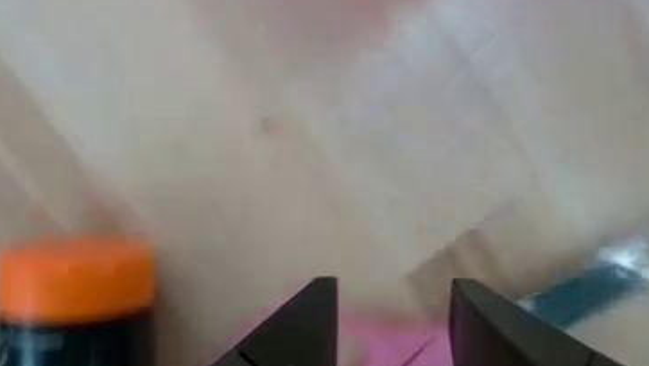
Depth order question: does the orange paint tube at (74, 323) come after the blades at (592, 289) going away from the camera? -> no
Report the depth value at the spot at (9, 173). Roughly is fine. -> 6 in
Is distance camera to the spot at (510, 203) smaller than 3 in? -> no
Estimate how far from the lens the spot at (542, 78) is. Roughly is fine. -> 6 in
